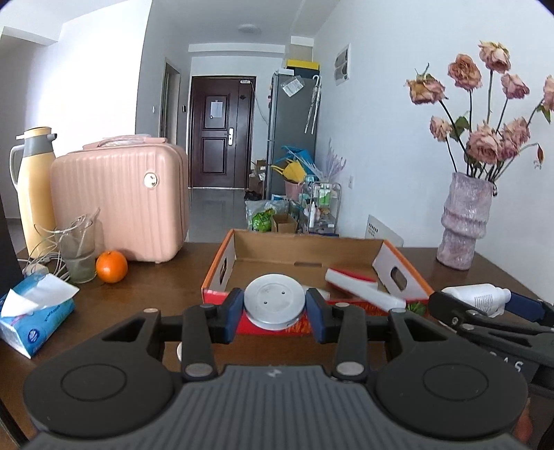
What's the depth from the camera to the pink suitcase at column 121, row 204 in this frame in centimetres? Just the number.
42
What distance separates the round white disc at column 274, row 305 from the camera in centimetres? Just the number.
14
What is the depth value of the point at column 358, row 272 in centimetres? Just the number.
52
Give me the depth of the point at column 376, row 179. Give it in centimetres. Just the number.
148
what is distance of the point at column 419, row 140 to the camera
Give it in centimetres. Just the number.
102
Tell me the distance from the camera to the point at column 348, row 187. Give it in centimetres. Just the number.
194
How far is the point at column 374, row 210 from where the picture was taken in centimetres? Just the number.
151
